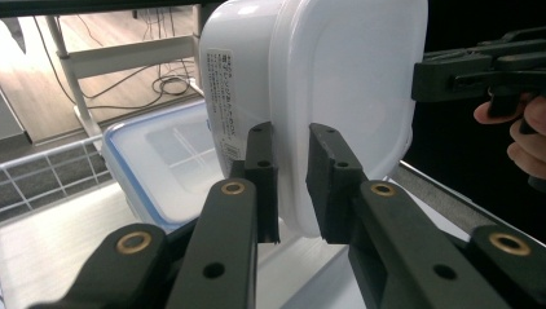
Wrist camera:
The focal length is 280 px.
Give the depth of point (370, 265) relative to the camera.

0.075 metres

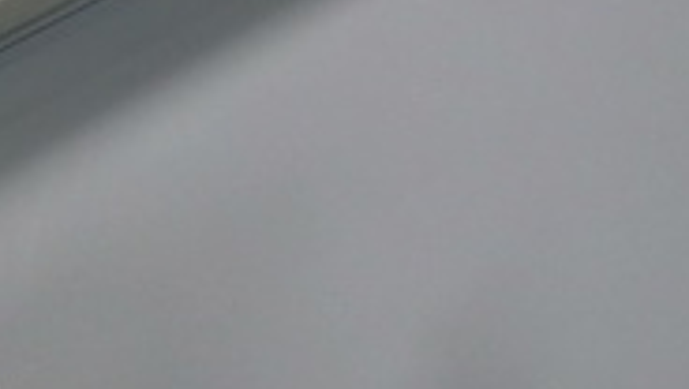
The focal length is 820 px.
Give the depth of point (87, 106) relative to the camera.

0.212 metres

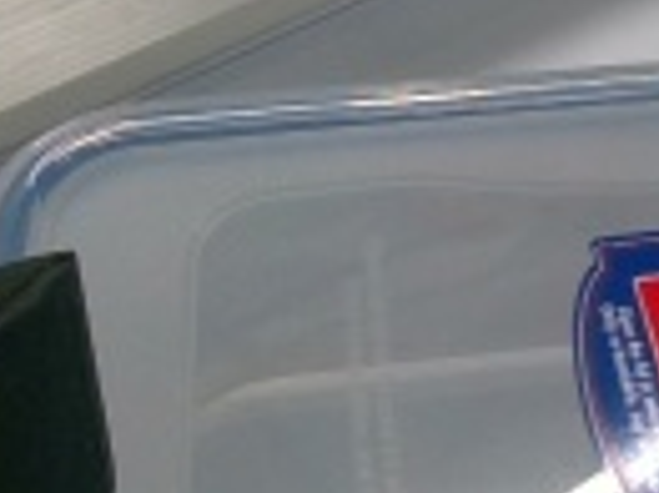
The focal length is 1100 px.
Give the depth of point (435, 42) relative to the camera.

0.276 metres

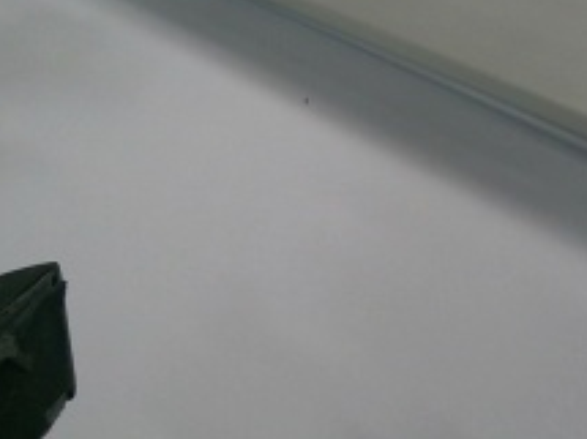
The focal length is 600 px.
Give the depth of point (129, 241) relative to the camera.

0.223 metres

